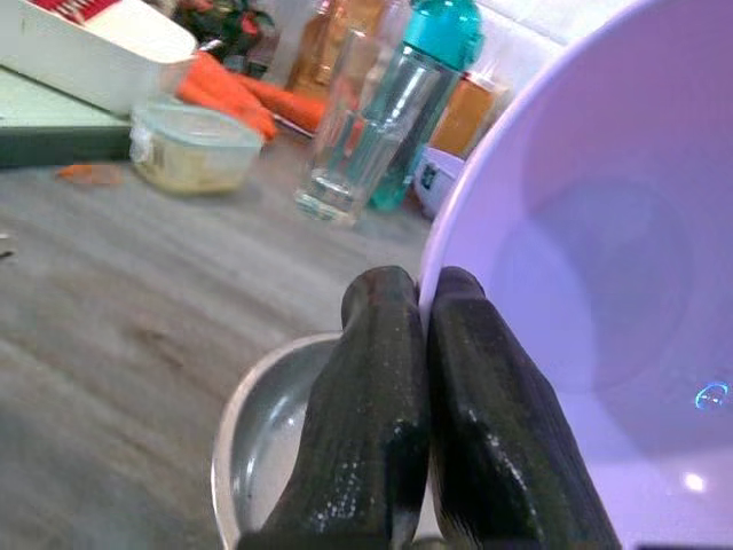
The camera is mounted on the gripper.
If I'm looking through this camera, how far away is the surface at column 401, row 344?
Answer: 2.6 inches
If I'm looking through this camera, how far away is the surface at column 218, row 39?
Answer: 22.3 inches
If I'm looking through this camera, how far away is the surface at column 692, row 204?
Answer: 4.8 inches
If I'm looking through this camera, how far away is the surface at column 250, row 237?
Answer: 12.7 inches
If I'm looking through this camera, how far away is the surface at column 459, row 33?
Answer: 16.4 inches
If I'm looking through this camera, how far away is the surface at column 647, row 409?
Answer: 5.3 inches
